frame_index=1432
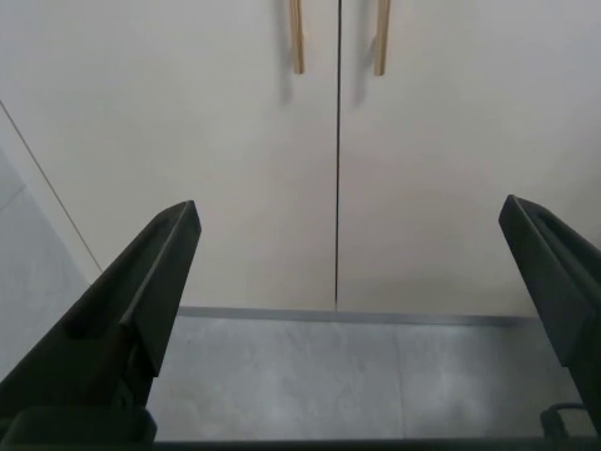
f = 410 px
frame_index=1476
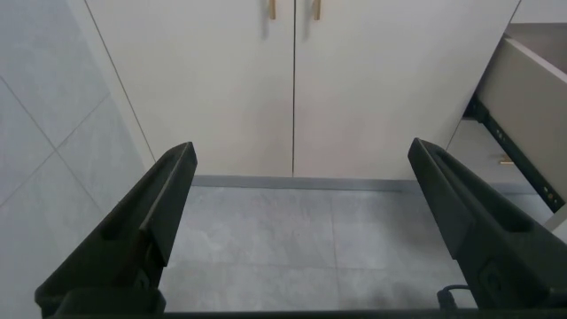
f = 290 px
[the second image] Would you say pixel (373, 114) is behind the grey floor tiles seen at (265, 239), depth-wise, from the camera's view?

no

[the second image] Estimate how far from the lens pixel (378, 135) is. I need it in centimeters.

76.6 cm

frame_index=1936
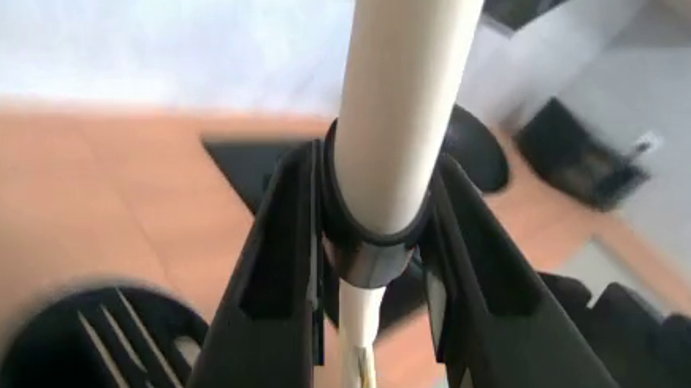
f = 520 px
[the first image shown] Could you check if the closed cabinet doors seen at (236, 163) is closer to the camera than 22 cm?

no

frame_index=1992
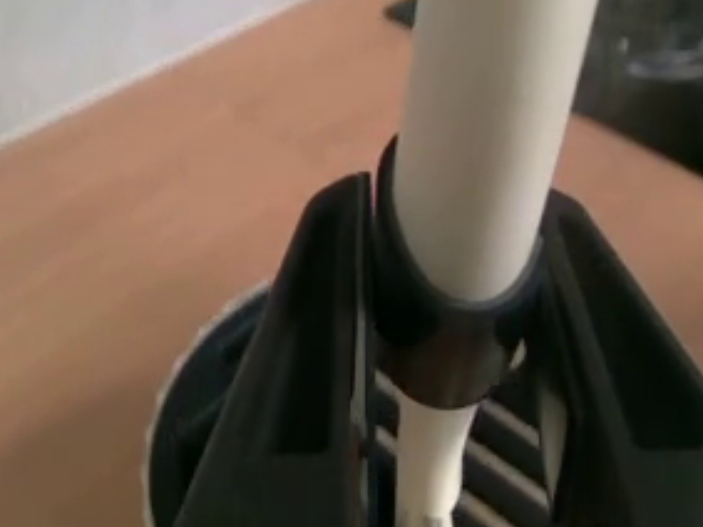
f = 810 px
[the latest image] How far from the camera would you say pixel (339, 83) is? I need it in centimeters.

69.8 cm

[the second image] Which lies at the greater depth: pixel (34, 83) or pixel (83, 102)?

pixel (83, 102)

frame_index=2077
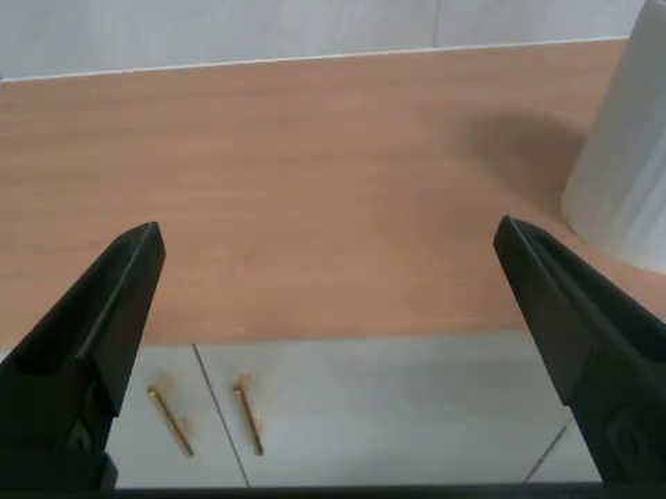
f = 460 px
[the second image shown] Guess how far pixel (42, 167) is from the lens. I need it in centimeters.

49.7 cm

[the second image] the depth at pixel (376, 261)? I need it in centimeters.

81.7 cm

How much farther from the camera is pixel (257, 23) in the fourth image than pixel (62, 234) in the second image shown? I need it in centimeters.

22.2 cm

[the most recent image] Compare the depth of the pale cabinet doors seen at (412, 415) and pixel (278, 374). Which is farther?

the pale cabinet doors seen at (412, 415)

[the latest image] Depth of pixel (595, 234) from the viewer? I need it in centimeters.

42.8 cm

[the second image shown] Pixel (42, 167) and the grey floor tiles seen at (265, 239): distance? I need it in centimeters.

57.6 cm

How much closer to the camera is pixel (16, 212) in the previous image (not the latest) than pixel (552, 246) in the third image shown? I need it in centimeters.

71.7 cm

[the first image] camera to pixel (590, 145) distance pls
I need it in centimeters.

47.4 cm

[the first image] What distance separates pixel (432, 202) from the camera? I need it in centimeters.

55.8 cm

